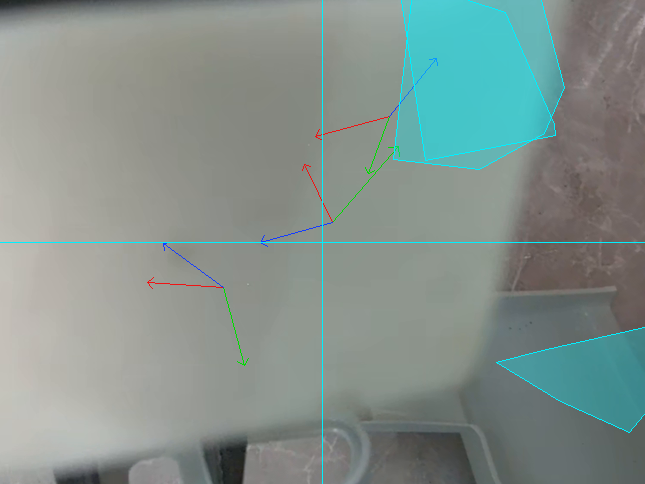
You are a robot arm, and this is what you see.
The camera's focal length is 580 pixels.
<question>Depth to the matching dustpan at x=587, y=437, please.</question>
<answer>13.3 inches</answer>
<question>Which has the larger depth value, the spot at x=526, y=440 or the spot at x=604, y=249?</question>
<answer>the spot at x=604, y=249</answer>
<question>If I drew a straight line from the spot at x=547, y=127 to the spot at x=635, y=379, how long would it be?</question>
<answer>7.4 inches</answer>
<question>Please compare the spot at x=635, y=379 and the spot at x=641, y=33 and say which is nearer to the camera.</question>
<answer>the spot at x=635, y=379</answer>
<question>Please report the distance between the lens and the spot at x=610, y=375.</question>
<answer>14.2 inches</answer>
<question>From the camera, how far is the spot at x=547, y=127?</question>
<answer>18.8 inches</answer>
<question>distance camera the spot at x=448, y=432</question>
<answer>12.9 inches</answer>
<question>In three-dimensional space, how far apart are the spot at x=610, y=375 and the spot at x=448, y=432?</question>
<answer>3.8 inches</answer>
